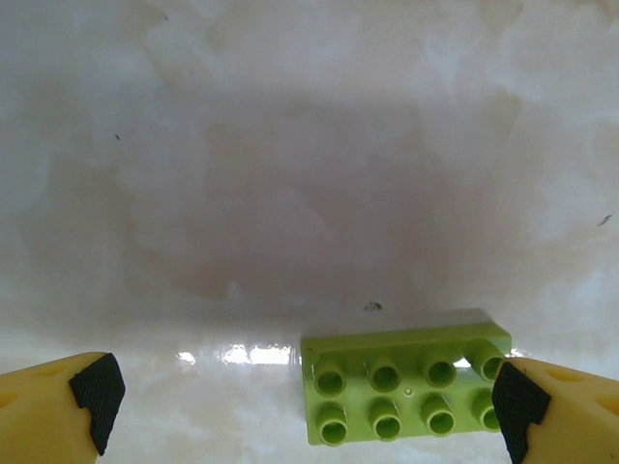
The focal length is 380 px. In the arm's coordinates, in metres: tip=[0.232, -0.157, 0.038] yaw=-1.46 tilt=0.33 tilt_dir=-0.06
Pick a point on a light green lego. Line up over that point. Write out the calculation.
Light green lego: at (390, 386)
Going straight down, the gripper lands at: (301, 331)
Error right in the image ≈ 0.026 m
Error up in the image ≈ -0.012 m
Image right, in the arm's axes = (cos(yaw), sin(yaw)) = (cos(-1.46), sin(-1.46)) = (0.111, -0.994)
Image up, in the arm's axes = (-sin(yaw), cos(yaw)) = (0.994, 0.111)
Move = error right × image right + error up × image up = 0.026 × (0.111, -0.994) + (-0.012) × (0.994, 0.111) = (-0.009, -0.027) m
New position = tip + move = (0.232, -0.157) + (-0.009, -0.027) = (0.223, -0.184) m
Length of the move = √((-0.009)² + (-0.027)²) = 0.028 m
Lined up before the move (within 0.02 m)? 0.028 ≥ 0.02, so no
